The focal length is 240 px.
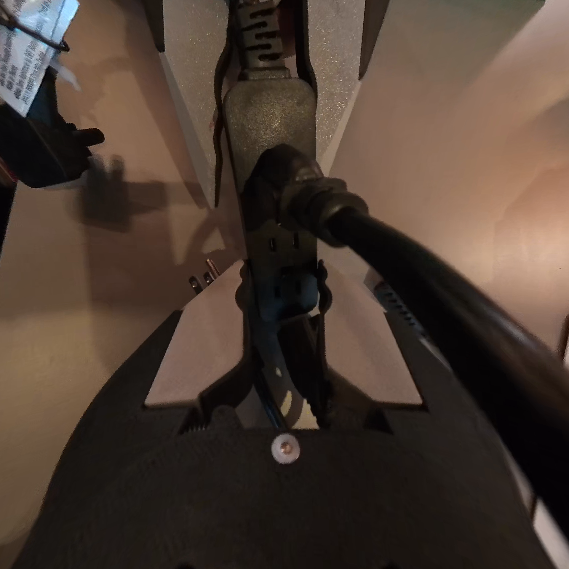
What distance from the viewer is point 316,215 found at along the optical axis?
6.9cm

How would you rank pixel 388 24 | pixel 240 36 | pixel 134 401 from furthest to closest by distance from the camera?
pixel 388 24
pixel 240 36
pixel 134 401

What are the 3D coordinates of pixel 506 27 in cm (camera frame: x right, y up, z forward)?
(21.8, 25.3, 23.4)

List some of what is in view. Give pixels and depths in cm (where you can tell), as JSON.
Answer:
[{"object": "strip", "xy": [271, 117], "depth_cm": 9.7}, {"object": "thick black cable", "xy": [431, 292]}]

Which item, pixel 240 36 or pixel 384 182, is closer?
pixel 240 36

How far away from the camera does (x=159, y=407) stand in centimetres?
6.1

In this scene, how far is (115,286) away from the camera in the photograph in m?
0.15

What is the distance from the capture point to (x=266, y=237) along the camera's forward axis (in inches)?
4.63

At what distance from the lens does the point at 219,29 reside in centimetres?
9.5

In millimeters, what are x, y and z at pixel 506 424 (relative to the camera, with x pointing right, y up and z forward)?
(30, -19, 33)

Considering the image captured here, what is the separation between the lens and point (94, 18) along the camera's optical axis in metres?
0.16

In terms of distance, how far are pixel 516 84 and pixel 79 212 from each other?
1.289 feet

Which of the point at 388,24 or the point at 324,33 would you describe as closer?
the point at 324,33

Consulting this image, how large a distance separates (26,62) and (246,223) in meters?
0.10

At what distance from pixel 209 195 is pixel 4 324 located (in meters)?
0.14

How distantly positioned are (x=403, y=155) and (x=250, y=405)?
231 mm

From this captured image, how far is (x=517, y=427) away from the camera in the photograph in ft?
0.10

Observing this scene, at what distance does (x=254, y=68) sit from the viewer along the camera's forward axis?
0.10m
